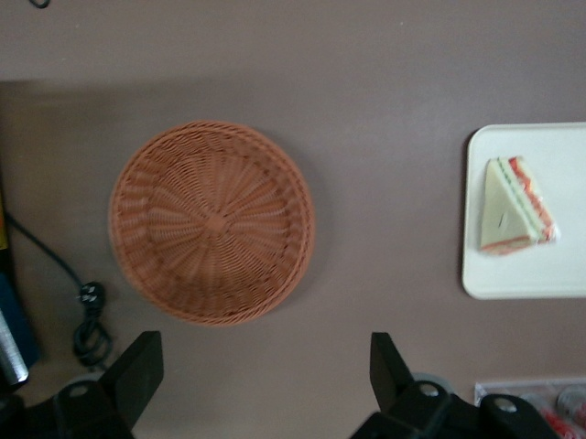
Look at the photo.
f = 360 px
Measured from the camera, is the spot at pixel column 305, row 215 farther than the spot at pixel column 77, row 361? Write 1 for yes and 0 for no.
0
